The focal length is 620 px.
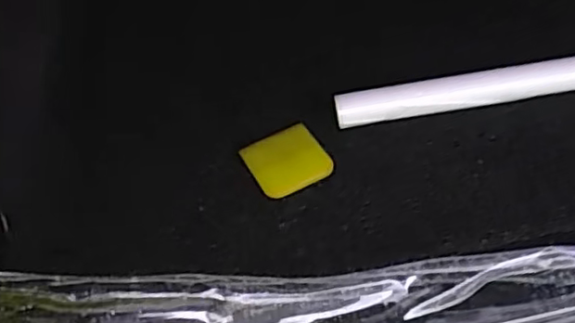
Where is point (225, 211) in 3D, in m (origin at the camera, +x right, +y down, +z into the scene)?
(-0.052, 0.042, 0.524)

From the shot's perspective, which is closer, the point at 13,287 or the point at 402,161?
the point at 13,287

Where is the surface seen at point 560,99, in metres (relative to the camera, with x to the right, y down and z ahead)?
(0.246, -0.056, 0.555)

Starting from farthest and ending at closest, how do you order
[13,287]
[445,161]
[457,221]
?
[445,161] > [457,221] > [13,287]

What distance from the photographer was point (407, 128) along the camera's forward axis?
563 millimetres

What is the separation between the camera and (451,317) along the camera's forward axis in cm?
40.8

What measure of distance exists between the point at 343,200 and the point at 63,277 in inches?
8.82

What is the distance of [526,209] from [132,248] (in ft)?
1.034

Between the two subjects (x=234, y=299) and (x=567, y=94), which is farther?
(x=567, y=94)

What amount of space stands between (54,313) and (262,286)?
5.46 inches

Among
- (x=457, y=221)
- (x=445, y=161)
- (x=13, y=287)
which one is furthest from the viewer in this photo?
(x=445, y=161)

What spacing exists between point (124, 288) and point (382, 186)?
22.4cm

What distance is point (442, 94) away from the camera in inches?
21.80

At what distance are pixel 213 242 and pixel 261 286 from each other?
88 mm

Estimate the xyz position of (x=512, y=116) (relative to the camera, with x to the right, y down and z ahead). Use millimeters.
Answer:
(201, -40, 551)

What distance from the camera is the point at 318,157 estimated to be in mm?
539

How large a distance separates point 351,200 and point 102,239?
21.2cm

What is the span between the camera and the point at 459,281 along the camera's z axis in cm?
42.1

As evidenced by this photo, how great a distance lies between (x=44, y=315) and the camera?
1.336 feet

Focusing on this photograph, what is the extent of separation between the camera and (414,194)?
0.505 m

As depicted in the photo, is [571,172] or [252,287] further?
[571,172]

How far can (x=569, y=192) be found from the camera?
1.580ft

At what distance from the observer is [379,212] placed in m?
0.498
